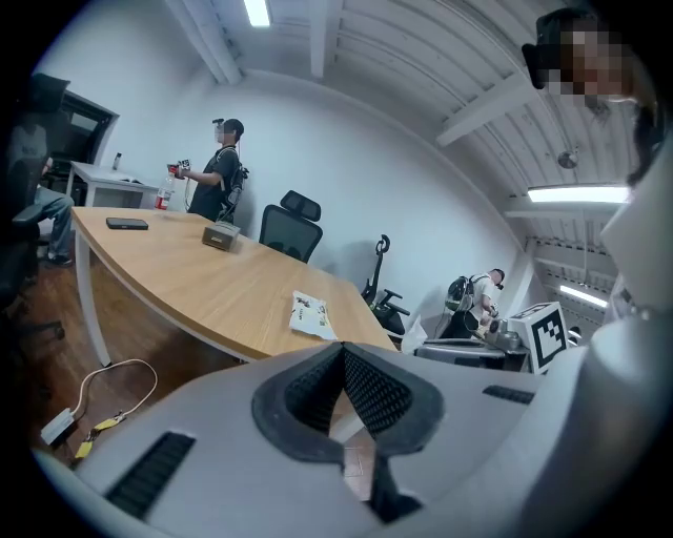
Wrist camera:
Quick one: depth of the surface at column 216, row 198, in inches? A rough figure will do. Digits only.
42
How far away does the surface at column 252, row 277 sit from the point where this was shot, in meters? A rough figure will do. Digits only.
0.48
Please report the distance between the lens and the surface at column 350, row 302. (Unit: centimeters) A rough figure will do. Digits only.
70
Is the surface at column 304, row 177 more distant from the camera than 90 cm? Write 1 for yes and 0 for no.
1
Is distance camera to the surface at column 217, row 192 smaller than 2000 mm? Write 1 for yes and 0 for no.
1
